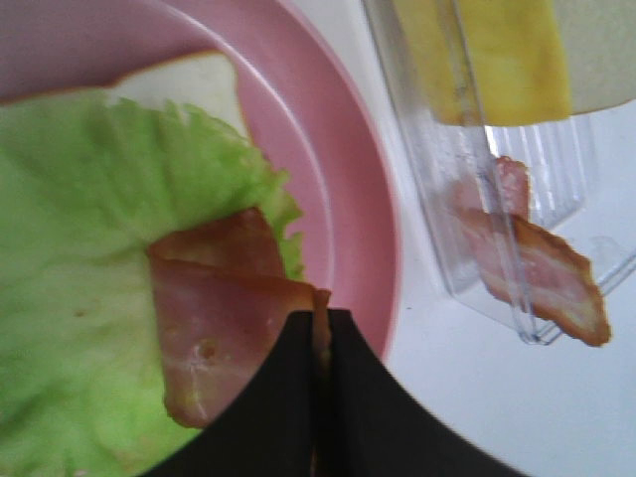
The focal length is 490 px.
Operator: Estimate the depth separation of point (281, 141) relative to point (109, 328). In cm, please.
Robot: Point (281, 141) is 4.1 cm farther back.
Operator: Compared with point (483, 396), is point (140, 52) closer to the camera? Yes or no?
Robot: Yes
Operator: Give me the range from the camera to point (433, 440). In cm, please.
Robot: 6.7 cm.
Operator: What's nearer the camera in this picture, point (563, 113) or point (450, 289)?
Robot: Point (563, 113) is nearer the lens.
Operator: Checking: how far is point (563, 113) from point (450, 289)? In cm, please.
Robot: Straight line: 11.5 cm.
